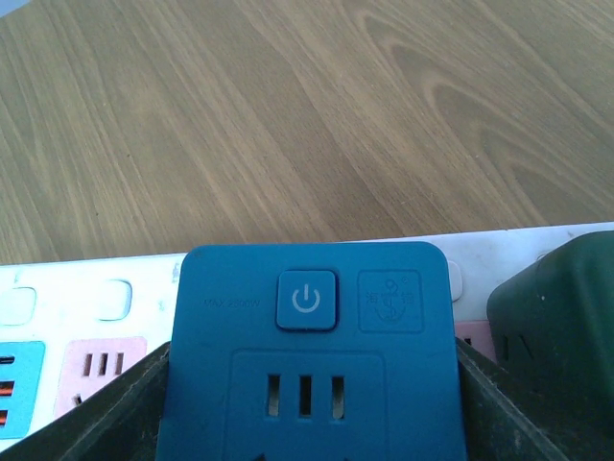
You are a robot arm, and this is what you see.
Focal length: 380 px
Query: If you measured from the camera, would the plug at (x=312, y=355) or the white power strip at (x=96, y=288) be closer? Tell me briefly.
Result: Going with the plug.
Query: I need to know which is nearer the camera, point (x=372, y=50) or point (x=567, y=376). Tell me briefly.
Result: Point (x=567, y=376), by the look of it.
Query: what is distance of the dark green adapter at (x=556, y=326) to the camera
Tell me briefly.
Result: 7.7 cm.
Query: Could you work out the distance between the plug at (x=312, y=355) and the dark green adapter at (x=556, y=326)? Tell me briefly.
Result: Roughly 5.1 cm.
